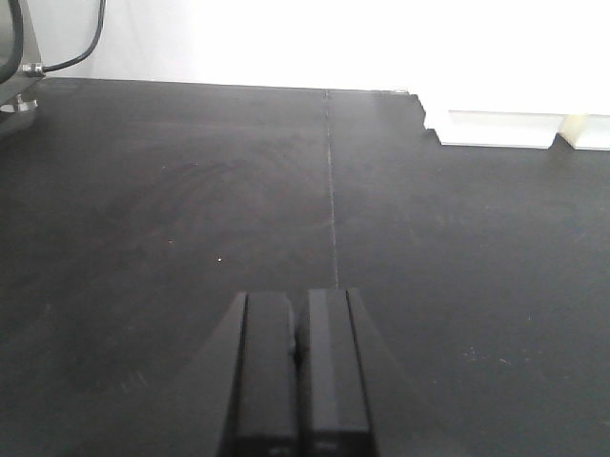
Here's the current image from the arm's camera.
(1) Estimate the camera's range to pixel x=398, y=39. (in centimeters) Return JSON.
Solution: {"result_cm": 71.4}
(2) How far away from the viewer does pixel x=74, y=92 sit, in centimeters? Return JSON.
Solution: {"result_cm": 68.9}
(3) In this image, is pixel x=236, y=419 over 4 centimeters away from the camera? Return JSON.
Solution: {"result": true}
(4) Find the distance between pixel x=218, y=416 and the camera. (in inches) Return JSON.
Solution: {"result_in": 2.7}
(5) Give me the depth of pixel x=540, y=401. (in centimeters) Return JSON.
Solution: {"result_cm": 27.5}
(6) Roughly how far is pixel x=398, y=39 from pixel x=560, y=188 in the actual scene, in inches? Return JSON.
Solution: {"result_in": 13.6}
